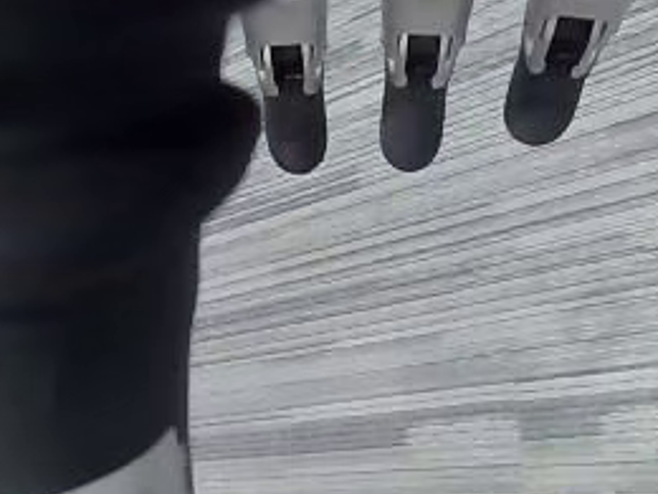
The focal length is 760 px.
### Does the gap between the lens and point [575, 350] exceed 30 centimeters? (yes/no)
Yes.

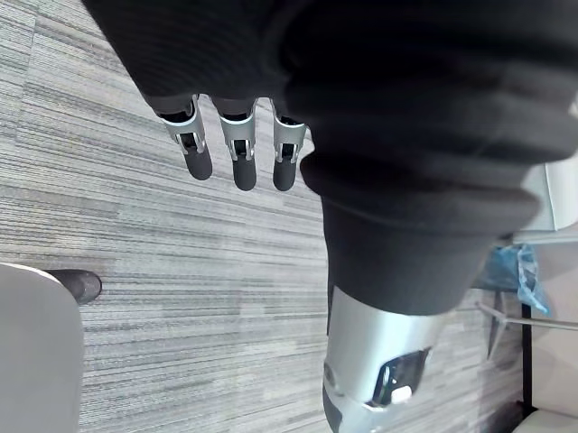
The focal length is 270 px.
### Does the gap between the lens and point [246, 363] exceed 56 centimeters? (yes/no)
Yes.

